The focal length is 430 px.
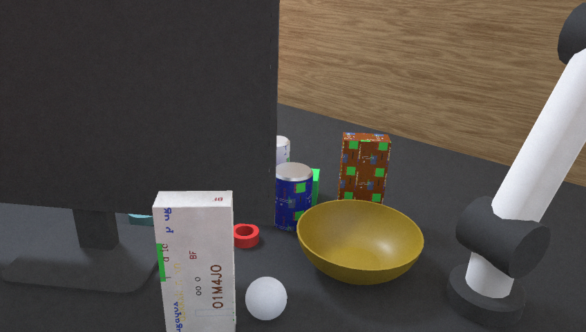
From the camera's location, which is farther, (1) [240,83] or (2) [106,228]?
(2) [106,228]

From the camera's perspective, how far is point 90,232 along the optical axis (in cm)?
69.1

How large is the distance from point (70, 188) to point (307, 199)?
38.2cm

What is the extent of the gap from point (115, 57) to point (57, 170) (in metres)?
0.206

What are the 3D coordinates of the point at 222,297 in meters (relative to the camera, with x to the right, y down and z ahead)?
(-0.085, 0.159, 0.520)

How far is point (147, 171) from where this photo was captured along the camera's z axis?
24.51 inches

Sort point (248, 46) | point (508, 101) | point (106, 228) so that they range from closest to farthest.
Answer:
1. point (248, 46)
2. point (106, 228)
3. point (508, 101)

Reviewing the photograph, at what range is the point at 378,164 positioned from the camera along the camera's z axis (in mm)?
773

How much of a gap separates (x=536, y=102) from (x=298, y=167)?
624 mm

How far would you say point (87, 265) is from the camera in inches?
26.18

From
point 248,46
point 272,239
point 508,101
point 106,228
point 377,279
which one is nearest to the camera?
point 248,46

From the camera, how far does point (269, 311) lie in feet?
1.844

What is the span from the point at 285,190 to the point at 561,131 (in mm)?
416

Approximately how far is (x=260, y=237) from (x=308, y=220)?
0.098 metres

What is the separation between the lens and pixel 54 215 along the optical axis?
2.657 ft

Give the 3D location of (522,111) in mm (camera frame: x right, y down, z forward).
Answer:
(551, -130, 1036)

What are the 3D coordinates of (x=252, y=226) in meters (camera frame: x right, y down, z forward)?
(-0.072, 0.107, 0.765)

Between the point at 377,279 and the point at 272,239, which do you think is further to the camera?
the point at 272,239

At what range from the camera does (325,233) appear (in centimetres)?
75.1

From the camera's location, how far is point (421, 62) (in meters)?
1.155

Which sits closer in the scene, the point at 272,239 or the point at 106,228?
the point at 106,228

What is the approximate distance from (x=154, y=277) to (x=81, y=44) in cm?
34.8

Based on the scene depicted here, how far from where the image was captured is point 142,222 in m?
0.782
